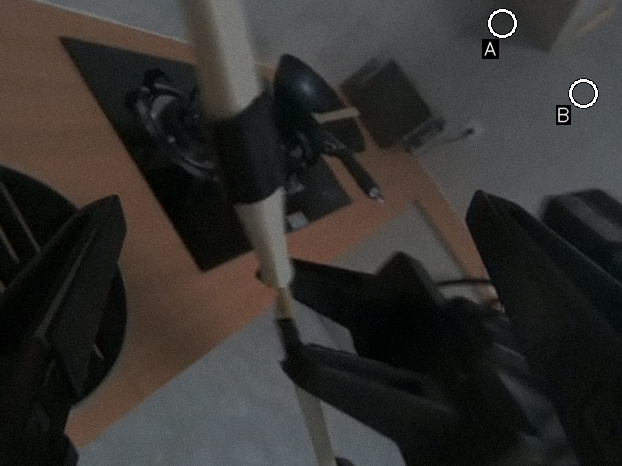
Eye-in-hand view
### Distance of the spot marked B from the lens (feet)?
5.6ft

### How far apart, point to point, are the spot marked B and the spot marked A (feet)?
1.2ft

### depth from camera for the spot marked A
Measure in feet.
5.8ft

